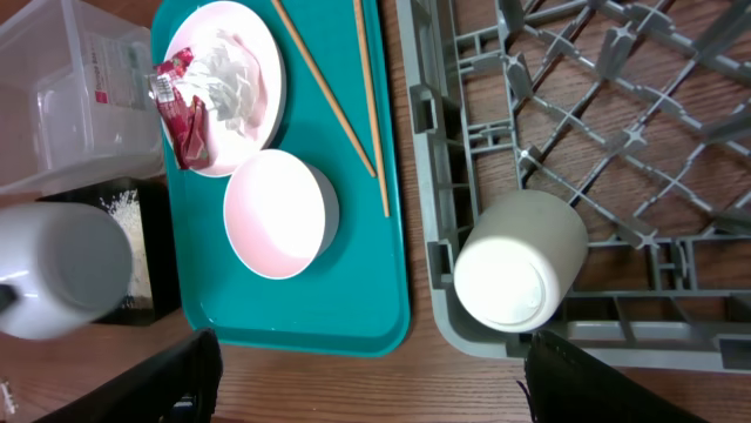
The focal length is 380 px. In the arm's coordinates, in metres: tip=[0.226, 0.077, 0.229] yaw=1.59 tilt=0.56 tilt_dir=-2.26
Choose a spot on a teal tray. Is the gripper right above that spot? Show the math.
Teal tray: at (335, 310)
Going straight down, the gripper lands at: (471, 258)
Error right in the picture ~ -0.156 m
Error up in the picture ~ -0.089 m
Picture right, in the arm's axes = (cos(yaw), sin(yaw)) = (cos(1.59), sin(1.59)) = (-0.019, 1.000)
Picture up, in the arm's axes = (-sin(yaw), cos(yaw)) = (-1.000, -0.019)
Move = error right * picture right + error up * picture up = -0.156 * (-0.019, 1.000) + (-0.089) * (-1.000, -0.019) = (0.092, -0.154) m
Target = tip + move = (0.226, 0.077) + (0.092, -0.154) = (0.318, -0.077) m
Length of the move = sqrt(0.092**2 + (-0.154)**2) = 0.179 m
Lined up (within 0.02 m)? 0.179 >= 0.02, so no
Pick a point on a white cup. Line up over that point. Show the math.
White cup: at (522, 254)
Going straight down, the gripper lands at: (471, 258)
Error right in the picture ~ 0.026 m
Error up in the picture ~ 0.004 m
Picture right, in the arm's axes = (cos(yaw), sin(yaw)) = (cos(1.59), sin(1.59)) = (-0.019, 1.000)
Picture up, in the arm's axes = (-sin(yaw), cos(yaw)) = (-1.000, -0.019)
Move = error right * picture right + error up * picture up = 0.026 * (-0.019, 1.000) + 0.004 * (-1.000, -0.019) = (-0.004, 0.026) m
Target = tip + move = (0.226, 0.077) + (-0.004, 0.026) = (0.222, 0.103) m
Length of the move = sqrt((-0.004)**2 + 0.026**2) = 0.026 m
Lined up before the move (within 0.02 m)? 0.026 >= 0.02, so no
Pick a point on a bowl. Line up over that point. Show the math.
Bowl: at (279, 195)
Going straight down, the gripper lands at: (471, 258)
Error right in the picture ~ -0.214 m
Error up in the picture ~ 0.026 m
Picture right, in the arm's axes = (cos(yaw), sin(yaw)) = (cos(1.59), sin(1.59)) = (-0.019, 1.000)
Picture up, in the arm's axes = (-sin(yaw), cos(yaw)) = (-1.000, -0.019)
Move = error right * picture right + error up * picture up = -0.214 * (-0.019, 1.000) + 0.026 * (-1.000, -0.019) = (-0.022, -0.214) m
Target = tip + move = (0.226, 0.077) + (-0.022, -0.214) = (0.204, -0.137) m
Length of the move = sqrt((-0.022)**2 + (-0.214)**2) = 0.215 m
Lined up before the move (within 0.02 m)? 0.215 >= 0.02, so no
